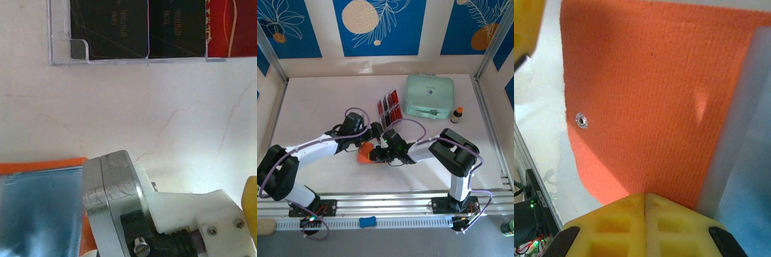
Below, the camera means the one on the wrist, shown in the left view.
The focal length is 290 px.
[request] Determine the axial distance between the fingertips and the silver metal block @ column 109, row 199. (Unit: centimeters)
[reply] 0.6
